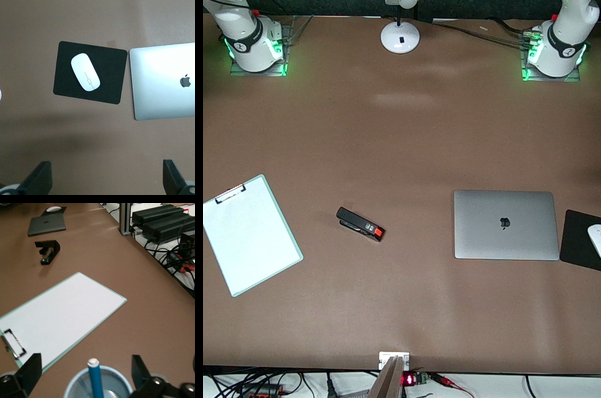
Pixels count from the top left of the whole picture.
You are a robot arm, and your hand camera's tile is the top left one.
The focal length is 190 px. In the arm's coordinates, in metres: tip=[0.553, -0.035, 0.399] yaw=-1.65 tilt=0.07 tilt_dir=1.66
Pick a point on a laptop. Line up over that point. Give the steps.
Laptop: at (185, 78)
Spot straight below the gripper: (125, 100)
Offset right in the picture ≈ 0.171 m
Offset up in the picture ≈ 0.062 m
Picture right, in the arm's axes = (cos(yaw), sin(yaw)) = (cos(-1.65), sin(-1.65)) = (-0.079, -0.997)
Picture up, in the arm's axes = (-sin(yaw), cos(yaw)) = (0.997, -0.079)
Move = offset right × picture right + offset up × picture up = 0.171 × (-0.079, -0.997) + 0.062 × (0.997, -0.079) = (0.048, -0.175) m
Goal = tip + move = (0.553, -0.035) + (0.048, -0.175) = (0.601, -0.210) m
Length of the move = √(0.048² + (-0.175)²) = 0.181 m
Lined up before the move (within 0.02 m)? 0.181 ≥ 0.02, so no
